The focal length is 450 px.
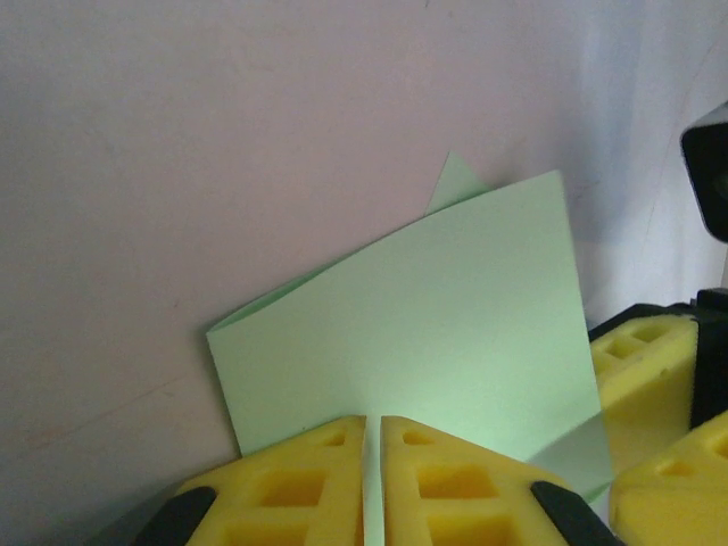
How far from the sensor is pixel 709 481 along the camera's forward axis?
3.57 inches

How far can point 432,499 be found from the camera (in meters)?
0.060

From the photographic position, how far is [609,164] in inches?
6.77

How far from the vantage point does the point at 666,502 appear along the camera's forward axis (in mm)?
91

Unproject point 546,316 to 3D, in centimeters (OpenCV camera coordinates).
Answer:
(5.1, 1.2, 12.4)

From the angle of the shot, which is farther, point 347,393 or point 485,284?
point 485,284

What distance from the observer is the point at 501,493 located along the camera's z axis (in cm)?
6.2

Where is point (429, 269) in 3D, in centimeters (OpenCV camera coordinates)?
(1.5, -0.1, 10.1)

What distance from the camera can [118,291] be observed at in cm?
5.6

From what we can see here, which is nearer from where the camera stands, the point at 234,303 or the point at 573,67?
the point at 234,303

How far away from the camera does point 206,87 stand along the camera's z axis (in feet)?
0.194

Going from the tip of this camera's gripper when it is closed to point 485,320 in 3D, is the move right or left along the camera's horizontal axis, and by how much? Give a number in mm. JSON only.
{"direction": "right", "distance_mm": 29}

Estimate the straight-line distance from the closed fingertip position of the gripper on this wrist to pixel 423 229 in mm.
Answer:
46

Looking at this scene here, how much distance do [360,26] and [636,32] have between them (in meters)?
0.147

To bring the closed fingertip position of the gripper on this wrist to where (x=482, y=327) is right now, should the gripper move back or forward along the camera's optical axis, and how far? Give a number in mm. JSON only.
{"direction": "forward", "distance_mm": 20}

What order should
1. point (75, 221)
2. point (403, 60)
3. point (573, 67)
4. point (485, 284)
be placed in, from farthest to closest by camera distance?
point (573, 67), point (485, 284), point (403, 60), point (75, 221)

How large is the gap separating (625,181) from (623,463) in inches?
4.55

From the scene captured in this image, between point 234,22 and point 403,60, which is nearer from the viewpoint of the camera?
point 234,22

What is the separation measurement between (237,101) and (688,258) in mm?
371

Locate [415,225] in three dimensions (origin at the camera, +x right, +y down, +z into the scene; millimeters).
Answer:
(11, -10, 95)

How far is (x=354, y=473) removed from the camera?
6.8cm

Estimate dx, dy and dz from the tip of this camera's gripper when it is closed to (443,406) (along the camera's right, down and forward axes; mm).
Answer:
(18, -2, 15)

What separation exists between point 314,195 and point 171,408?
0.130ft

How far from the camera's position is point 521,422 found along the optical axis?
0.398 feet

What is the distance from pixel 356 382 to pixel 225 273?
0.038m

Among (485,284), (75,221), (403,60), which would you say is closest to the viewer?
(75,221)

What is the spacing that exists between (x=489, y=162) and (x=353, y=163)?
0.152 feet
